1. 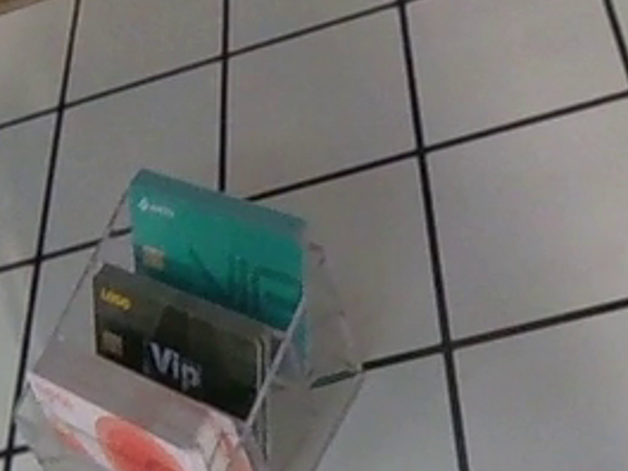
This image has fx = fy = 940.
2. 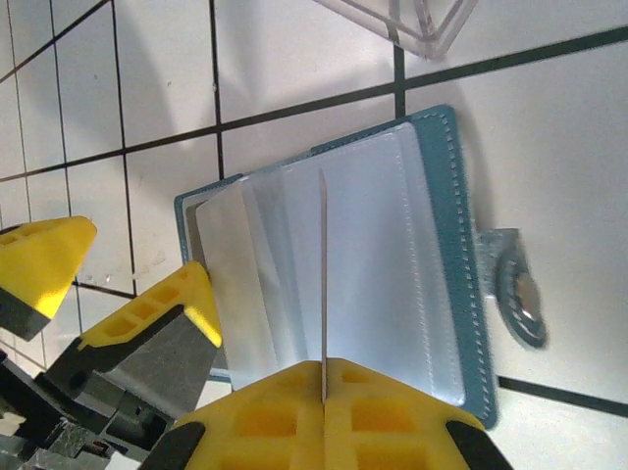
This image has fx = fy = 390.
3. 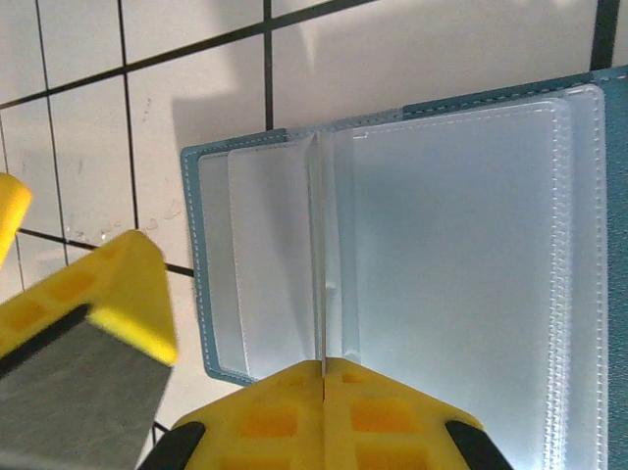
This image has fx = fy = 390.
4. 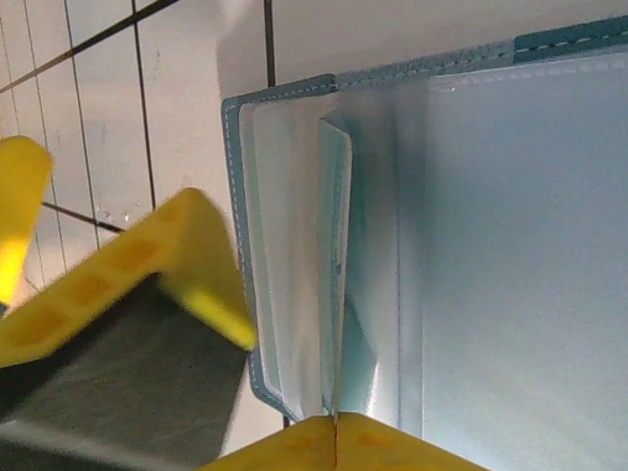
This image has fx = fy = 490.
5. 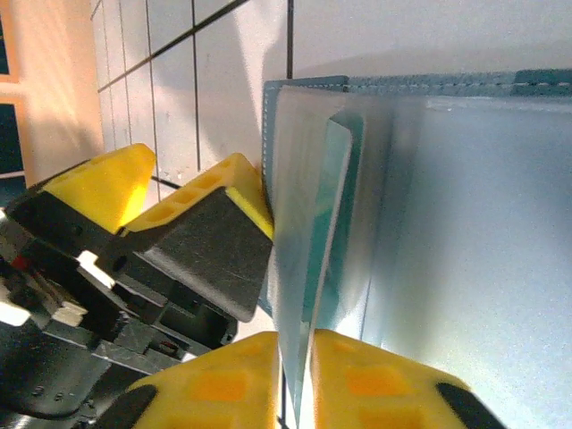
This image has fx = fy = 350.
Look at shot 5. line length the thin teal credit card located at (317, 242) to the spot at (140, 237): 62 millimetres.
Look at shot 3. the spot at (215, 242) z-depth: 172 millimetres.
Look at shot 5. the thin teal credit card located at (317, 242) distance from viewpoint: 93 millimetres.
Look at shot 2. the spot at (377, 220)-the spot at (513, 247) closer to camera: The spot at (513, 247).
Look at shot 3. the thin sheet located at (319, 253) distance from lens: 126 millimetres.
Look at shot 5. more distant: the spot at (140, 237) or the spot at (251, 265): The spot at (251, 265).
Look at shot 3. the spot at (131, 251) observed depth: 113 millimetres.
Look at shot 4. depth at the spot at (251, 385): 187 millimetres.
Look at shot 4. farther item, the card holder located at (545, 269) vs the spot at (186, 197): The spot at (186, 197).
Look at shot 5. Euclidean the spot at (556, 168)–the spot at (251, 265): 103 millimetres.
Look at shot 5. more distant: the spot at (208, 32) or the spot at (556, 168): The spot at (208, 32).
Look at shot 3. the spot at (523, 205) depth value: 96 millimetres.
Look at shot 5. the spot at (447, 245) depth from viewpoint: 88 millimetres.
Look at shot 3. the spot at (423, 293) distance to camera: 113 millimetres.
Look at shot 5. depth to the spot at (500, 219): 77 millimetres.
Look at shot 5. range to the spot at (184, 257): 119 millimetres.
